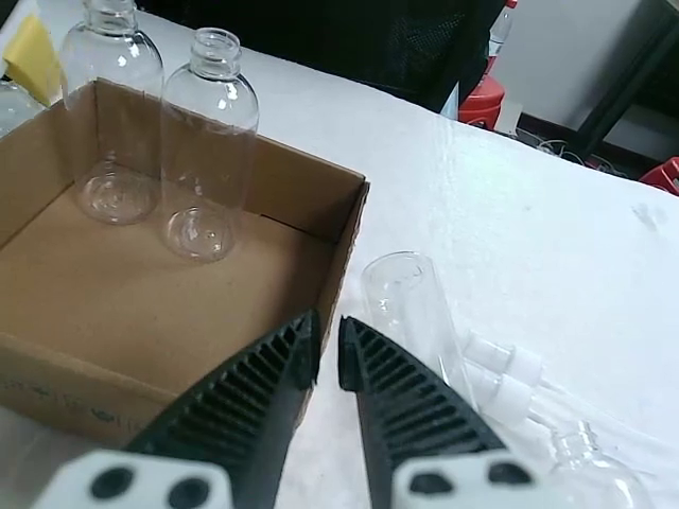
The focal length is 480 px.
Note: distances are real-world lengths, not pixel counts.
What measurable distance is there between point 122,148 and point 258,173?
0.066m

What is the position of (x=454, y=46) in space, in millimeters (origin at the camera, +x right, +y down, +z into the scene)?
(120, -239, 550)

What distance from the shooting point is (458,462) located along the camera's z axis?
78 mm

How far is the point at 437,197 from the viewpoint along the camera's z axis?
1.163 feet

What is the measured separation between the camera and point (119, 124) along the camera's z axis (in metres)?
0.213

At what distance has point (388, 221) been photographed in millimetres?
322

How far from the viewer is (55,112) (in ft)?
0.728

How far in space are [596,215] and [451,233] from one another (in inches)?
6.10

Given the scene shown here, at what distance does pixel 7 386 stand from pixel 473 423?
163mm

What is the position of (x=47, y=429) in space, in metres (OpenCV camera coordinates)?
(-0.115, 0.067, 0.182)

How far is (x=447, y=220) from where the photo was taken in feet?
1.116

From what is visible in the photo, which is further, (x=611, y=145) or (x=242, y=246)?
(x=611, y=145)

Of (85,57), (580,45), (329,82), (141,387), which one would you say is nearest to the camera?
(141,387)

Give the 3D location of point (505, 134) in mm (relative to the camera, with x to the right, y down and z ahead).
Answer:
(647, -501, 1989)

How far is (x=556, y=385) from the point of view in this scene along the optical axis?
267mm

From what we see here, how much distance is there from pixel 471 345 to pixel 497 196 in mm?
164

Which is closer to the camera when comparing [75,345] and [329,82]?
[75,345]

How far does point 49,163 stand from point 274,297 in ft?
0.406

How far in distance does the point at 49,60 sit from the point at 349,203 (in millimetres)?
160

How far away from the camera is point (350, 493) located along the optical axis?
199 mm

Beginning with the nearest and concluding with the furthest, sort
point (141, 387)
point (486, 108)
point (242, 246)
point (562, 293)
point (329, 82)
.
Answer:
point (141, 387) < point (242, 246) < point (562, 293) < point (329, 82) < point (486, 108)

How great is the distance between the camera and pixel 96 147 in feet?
0.724
